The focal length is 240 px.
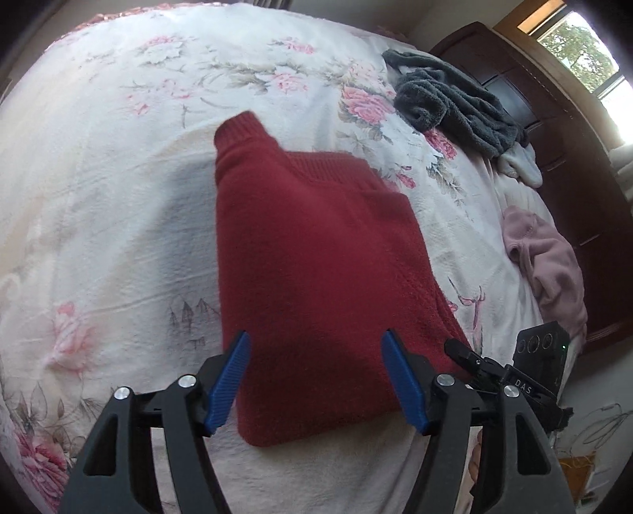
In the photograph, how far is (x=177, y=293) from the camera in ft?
0.62

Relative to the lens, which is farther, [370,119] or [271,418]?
[370,119]

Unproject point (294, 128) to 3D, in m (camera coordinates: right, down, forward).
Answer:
(-0.034, -0.213, 0.326)

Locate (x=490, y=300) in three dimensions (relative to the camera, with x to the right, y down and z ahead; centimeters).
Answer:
(30.7, 5.7, 34.6)

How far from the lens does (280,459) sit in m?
0.16

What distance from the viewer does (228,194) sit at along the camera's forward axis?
0.603 ft

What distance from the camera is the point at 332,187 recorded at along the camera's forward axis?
26.3cm

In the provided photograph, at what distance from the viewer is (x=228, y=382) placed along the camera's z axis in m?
0.08

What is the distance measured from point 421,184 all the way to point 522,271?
384 millimetres

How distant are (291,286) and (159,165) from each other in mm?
228

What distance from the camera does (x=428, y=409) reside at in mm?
61

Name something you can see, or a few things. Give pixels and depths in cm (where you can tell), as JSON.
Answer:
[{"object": "pink garment", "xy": [546, 261]}, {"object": "dark grey fluffy garment", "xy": [451, 107], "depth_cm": 46.3}, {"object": "floral bedspread", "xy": [118, 157]}, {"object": "folded dark red knit garment", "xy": [317, 252]}, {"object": "dark wooden headboard", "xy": [561, 131]}]

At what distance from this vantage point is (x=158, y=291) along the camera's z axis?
0.18m

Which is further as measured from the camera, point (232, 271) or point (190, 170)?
point (190, 170)

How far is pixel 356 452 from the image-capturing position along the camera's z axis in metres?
0.18

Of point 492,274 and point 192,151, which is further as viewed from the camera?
point 492,274

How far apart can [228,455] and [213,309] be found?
13.5 centimetres

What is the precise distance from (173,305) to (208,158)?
0.18 metres
